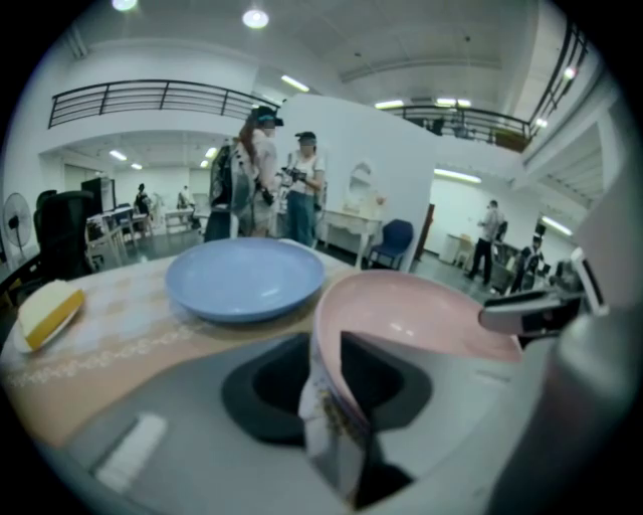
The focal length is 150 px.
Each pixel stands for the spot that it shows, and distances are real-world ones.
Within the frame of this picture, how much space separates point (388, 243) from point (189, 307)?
2.19m

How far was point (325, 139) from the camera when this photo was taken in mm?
2498

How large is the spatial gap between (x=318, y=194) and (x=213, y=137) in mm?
3631

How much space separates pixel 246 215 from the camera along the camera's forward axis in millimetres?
866

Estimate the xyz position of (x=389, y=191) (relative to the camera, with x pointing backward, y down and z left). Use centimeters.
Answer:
(-199.8, -98.2, -96.6)

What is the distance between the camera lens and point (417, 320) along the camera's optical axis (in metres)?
0.17

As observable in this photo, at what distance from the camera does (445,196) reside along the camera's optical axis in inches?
132.91

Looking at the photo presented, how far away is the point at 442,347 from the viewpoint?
140 millimetres

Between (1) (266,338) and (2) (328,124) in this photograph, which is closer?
(1) (266,338)

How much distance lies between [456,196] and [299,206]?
439.4 cm

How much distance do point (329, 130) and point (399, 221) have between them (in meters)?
2.23

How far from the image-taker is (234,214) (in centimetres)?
80.3

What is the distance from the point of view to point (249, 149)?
0.74m

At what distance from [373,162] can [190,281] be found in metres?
2.59

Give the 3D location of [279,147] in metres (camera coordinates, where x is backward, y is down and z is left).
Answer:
(-3.330, -2.895, 1.116)

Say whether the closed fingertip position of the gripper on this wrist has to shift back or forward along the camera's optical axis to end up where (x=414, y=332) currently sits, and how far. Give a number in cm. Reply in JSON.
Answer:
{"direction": "forward", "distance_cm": 4.7}

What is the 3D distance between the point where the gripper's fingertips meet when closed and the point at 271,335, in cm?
7.7

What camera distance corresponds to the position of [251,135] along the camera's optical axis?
0.74 metres

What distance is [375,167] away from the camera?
2.05 metres

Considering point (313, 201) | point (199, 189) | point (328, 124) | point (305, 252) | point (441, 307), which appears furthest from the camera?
point (199, 189)

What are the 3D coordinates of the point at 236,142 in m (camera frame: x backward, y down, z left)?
(-0.694, -0.692, 0.511)

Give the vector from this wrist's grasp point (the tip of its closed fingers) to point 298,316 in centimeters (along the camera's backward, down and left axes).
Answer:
(-7.1, 1.8, 3.8)

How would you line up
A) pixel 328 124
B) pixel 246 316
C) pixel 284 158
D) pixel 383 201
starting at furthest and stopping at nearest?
1. pixel 284 158
2. pixel 328 124
3. pixel 383 201
4. pixel 246 316

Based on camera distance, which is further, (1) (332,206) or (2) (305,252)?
(1) (332,206)

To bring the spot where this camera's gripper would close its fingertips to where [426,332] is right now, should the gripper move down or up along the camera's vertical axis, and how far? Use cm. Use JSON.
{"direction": "down", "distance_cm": 3.7}

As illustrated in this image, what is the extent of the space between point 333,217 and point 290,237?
2.627 ft
